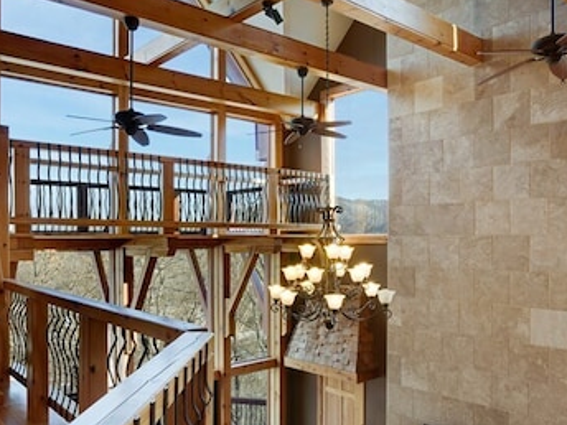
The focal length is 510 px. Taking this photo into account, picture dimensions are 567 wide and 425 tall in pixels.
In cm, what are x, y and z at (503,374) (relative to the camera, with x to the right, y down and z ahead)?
(214, 161, 504)

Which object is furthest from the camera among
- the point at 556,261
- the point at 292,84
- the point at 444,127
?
the point at 292,84

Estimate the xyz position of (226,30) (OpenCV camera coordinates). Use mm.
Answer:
(-528, -1618, 4653)

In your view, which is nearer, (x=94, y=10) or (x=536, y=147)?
(x=94, y=10)

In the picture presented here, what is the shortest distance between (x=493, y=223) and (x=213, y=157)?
4.63 meters

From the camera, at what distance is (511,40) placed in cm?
541

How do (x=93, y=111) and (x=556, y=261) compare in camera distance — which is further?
(x=93, y=111)

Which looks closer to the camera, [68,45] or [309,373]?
[68,45]

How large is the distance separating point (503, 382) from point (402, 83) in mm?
3485

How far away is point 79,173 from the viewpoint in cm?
576

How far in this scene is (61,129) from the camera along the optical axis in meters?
6.83

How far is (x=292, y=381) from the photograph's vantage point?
8.36 m

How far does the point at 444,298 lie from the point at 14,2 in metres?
6.41

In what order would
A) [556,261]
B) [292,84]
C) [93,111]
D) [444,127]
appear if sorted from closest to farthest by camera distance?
[556,261]
[444,127]
[93,111]
[292,84]

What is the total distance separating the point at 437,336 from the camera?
219 inches

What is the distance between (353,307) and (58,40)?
17.9 feet

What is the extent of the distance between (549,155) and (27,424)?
16.1 feet

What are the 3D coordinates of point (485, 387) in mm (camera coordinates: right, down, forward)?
(2016, 1781, 5149)

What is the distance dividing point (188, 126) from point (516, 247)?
5216mm

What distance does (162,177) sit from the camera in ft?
20.4

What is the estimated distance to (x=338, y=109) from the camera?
28.0 feet

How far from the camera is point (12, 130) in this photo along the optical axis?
6.41 metres

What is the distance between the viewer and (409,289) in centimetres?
588
